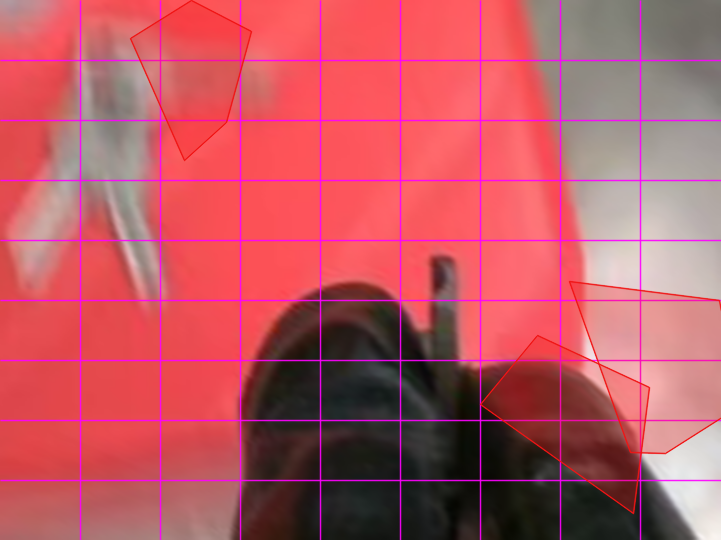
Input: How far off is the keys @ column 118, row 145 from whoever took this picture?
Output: Close to 279 mm.
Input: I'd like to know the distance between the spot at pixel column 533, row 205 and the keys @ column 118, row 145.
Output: I'd say 107 mm.
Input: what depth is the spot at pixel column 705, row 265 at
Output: The spot at pixel column 705, row 265 sits about 773 mm away.
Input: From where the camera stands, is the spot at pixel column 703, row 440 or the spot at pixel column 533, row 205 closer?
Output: The spot at pixel column 533, row 205 is closer.
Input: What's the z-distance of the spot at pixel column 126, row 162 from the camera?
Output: Its depth is about 277 mm.
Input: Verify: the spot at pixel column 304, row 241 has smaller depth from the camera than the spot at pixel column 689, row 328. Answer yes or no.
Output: yes
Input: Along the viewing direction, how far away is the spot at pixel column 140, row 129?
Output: That's 282 mm.
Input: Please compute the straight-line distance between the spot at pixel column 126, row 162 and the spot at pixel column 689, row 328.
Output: Around 559 mm.
